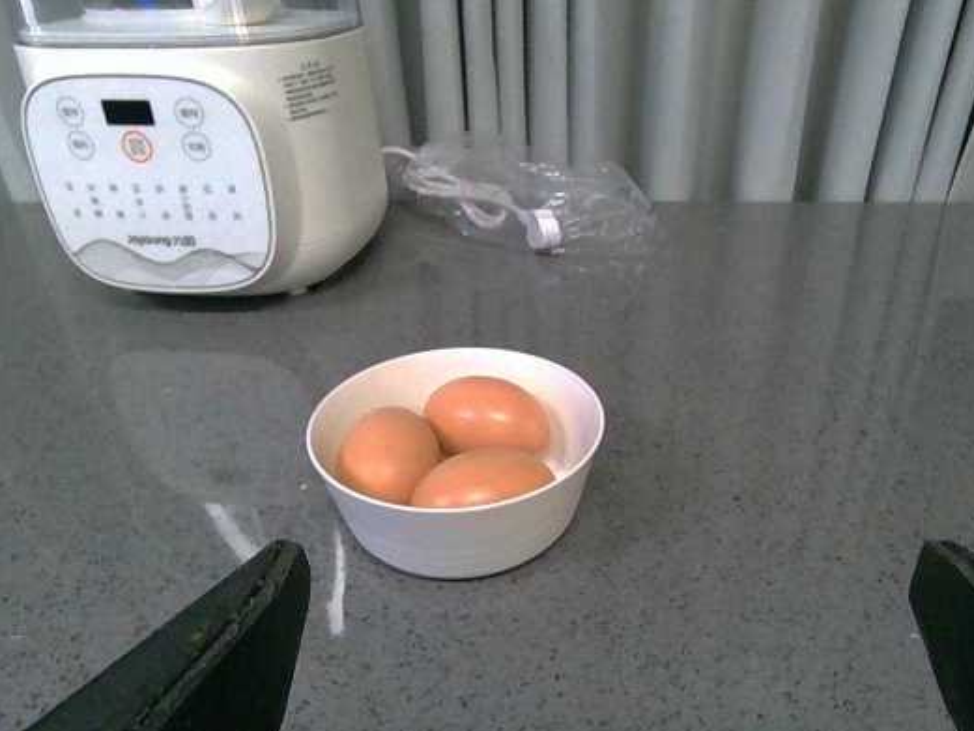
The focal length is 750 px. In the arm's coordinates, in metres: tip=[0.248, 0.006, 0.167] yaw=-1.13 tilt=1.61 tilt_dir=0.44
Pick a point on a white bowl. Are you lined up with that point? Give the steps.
White bowl: pixel (473, 543)
Where the gripper would land, going straight down: below the image
Gap right in the image ≈ -0.033 m
Gap up in the image ≈ 0.129 m
Image right, in the arm's axes = (cos(yaw), sin(yaw)) = (cos(-1.13), sin(-1.13)) = (0.427, -0.904)
Image up, in the arm's axes = (-sin(yaw), cos(yaw)) = (0.904, 0.427)
Move = gap right * image right + gap up * image up = -0.033 * (0.427, -0.904) + 0.129 * (0.904, 0.427) = (0.103, 0.085) m
New position = tip + move = (0.248, 0.006) + (0.103, 0.085) = (0.351, 0.091) m
Distance to move = sqrt(0.103^2 + 0.085^2) = 0.134 m
Lined up (within 0.02 m)? 0.134 >= 0.02, so no
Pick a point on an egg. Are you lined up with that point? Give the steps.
Egg: pixel (479, 477)
Where the gripper would land, going straight down: below the image
Gap right in the image ≈ -0.032 m
Gap up in the image ≈ 0.146 m
Image right, in the arm's axes = (cos(yaw), sin(yaw)) = (cos(-1.13), sin(-1.13)) = (0.427, -0.904)
Image up, in the arm's axes = (-sin(yaw), cos(yaw)) = (0.904, 0.427)
Move = gap right * image right + gap up * image up = -0.032 * (0.427, -0.904) + 0.146 * (0.904, 0.427) = (0.118, 0.091) m
New position = tip + move = (0.248, 0.006) + (0.118, 0.091) = (0.366, 0.097) m
Distance to move = sqrt(0.118^2 + 0.091^2) = 0.149 m
Lined up (within 0.02 m)? 0.149 >= 0.02, so no
